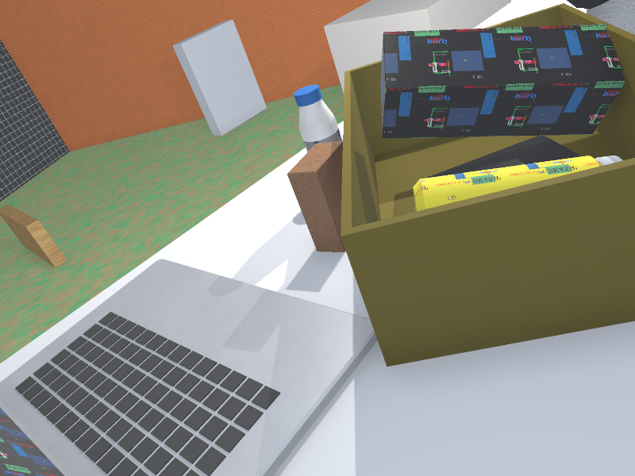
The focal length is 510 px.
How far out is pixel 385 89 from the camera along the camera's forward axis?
0.463m

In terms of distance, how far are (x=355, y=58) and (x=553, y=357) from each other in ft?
6.882

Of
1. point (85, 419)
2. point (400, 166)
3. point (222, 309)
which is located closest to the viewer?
point (85, 419)

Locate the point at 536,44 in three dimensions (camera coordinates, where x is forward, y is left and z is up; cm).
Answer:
(47.2, -20.3, 17.9)

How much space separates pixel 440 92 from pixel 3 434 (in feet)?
1.494

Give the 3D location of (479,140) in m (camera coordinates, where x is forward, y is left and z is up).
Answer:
(0.628, -0.198, 0.119)

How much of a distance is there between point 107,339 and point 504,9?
1050 mm

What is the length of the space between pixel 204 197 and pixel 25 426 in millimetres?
2105

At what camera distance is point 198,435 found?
0.367 m

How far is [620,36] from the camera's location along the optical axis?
44.9 cm

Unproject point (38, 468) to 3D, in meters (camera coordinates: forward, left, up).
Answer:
(0.353, 0.193, -0.159)

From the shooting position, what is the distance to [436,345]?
1.198 ft

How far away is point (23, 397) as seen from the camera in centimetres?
47.1

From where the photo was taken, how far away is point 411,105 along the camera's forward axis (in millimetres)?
479

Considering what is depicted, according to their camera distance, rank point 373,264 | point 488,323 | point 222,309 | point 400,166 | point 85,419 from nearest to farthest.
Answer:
point 373,264 < point 488,323 < point 85,419 < point 222,309 < point 400,166

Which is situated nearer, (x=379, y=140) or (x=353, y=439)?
(x=353, y=439)

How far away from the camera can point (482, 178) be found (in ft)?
1.252

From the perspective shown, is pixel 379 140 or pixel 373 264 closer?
pixel 373 264

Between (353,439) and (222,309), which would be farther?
(222,309)

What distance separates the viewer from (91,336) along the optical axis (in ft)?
1.704

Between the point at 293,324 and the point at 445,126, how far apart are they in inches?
9.67

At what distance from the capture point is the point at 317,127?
0.578 meters

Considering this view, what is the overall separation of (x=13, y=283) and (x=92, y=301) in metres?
2.085
